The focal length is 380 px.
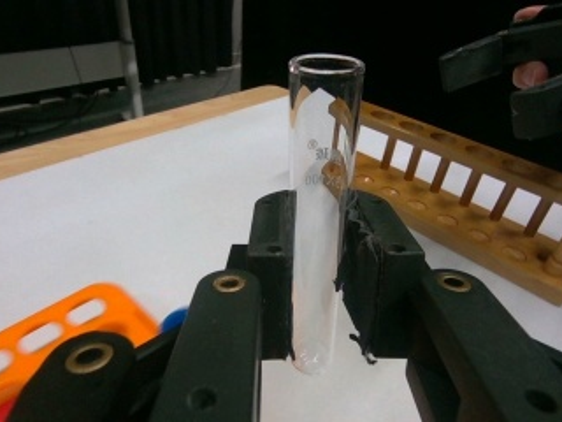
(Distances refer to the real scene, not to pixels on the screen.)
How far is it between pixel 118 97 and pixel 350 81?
7.676 ft

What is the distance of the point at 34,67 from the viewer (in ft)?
4.867

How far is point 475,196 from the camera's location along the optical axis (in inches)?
16.09

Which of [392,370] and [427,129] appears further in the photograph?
[427,129]

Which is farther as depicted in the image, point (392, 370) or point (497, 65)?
point (497, 65)

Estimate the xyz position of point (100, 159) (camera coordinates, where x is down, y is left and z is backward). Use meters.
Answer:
(-0.056, 0.194, -0.411)

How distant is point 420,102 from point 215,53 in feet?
6.090

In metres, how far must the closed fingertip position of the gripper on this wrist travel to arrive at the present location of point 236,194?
0.273

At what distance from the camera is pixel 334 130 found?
2.93 inches

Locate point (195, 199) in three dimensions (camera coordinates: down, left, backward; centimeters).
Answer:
(-1.1, 8.1, -36.6)

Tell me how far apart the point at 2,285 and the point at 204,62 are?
2.481 meters

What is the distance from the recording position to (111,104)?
2.057 meters

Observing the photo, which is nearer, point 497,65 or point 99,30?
point 497,65

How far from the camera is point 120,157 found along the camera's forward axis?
417 millimetres

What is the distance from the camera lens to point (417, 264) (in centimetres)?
7.2

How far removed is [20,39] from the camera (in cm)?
163.4

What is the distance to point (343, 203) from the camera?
0.273 feet

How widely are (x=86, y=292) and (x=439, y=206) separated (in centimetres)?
30.6

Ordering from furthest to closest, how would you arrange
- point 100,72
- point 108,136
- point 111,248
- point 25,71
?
point 100,72, point 25,71, point 108,136, point 111,248

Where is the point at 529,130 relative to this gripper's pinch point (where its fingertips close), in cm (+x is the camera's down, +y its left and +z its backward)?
(-4.5, -10.7, -6.5)

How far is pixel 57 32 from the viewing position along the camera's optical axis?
68.29 inches

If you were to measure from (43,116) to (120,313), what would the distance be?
6.759 feet

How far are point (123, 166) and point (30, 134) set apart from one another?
1.664 metres

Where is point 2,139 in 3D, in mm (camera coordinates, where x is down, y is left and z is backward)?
(-312, 1218, -1662)

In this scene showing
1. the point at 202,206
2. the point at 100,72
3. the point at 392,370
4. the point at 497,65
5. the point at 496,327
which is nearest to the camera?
the point at 496,327

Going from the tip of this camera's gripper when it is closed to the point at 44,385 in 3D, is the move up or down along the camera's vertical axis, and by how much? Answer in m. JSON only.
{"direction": "down", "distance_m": 0.016}

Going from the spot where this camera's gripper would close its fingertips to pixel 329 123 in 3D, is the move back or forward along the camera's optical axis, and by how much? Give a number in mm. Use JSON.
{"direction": "back", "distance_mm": 40}
